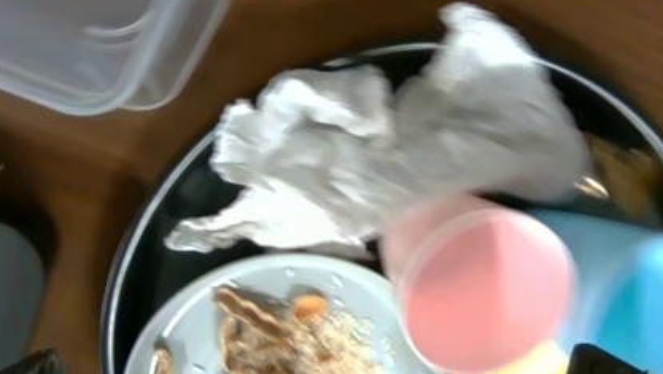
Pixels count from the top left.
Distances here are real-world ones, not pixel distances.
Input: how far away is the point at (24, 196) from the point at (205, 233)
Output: approx 99 mm
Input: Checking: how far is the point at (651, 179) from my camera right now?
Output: 279 mm or so.
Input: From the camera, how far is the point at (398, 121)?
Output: That's 251 mm.
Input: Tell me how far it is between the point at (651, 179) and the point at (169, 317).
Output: About 272 mm apart.
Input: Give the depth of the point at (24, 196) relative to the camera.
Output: Depth: 270 mm.
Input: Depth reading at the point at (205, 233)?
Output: Approximately 270 mm.
